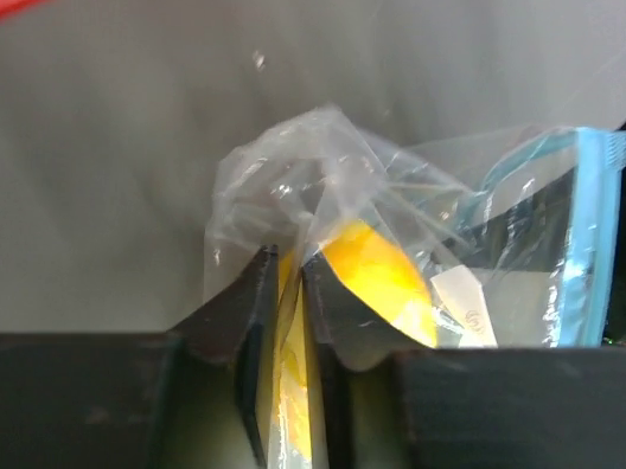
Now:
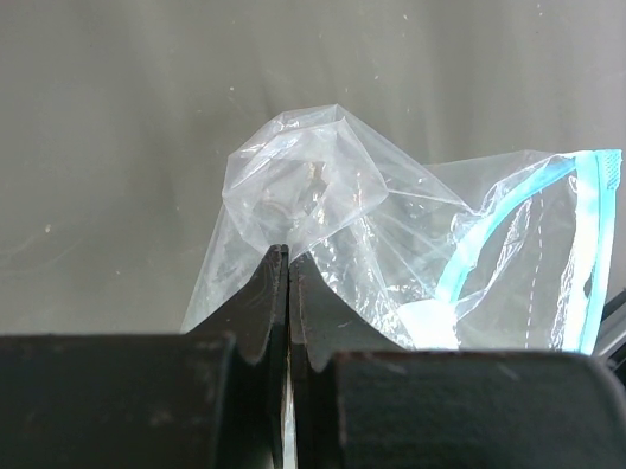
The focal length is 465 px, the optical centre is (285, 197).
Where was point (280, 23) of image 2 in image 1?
[275, 159]
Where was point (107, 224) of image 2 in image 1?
hidden
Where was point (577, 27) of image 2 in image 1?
[529, 73]
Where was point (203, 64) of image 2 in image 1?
[208, 226]
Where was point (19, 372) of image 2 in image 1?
on the gripper
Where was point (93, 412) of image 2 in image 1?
on the gripper
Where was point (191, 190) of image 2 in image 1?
hidden
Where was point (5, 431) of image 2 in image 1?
on the gripper
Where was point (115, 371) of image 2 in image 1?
on the gripper
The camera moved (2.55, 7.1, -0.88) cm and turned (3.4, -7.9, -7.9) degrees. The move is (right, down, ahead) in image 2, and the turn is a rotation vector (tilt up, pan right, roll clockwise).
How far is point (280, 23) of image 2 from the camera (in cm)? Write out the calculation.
Match in image 1: (275, 159)
Lens distortion: small
Without the rotation = (275, 159) rotated by (-3.4, 7.9, 7.9) degrees = (343, 190)
Shift in y = 190 − 23 = 167 px
Pixels from centre = 190 − 197 = -7 px
Depth = (focal length × move down − pixels from centre × move ahead) ÷ shift = (465 × 7.1 − (-7) × (-0.88)) ÷ 167 = (3301.5 − 6.16) ÷ 167 = 3295.34 ÷ 167 = 19.7 cm
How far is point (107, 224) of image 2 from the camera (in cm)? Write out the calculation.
Match in image 1: hidden, so can't triangulate
Depth ≈ 17.3 cm
